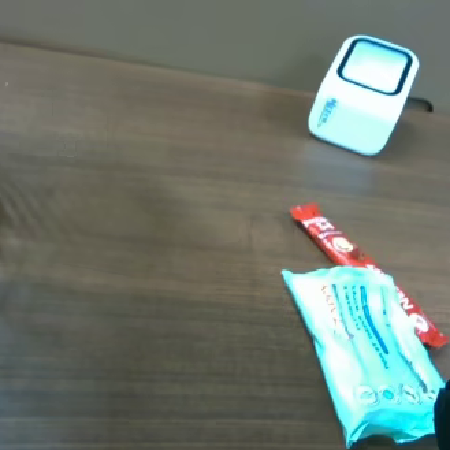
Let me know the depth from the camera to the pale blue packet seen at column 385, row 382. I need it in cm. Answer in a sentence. The pale blue packet seen at column 385, row 382 has a depth from the camera of 25.3 centimeters.
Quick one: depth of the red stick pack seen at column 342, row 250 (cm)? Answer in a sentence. From where the picture was taken, the red stick pack seen at column 342, row 250 is about 35.2 centimeters away.
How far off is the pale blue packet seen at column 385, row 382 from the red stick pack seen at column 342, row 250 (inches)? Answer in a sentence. distance from the red stick pack seen at column 342, row 250 to the pale blue packet seen at column 385, row 382 is roughly 4.9 inches
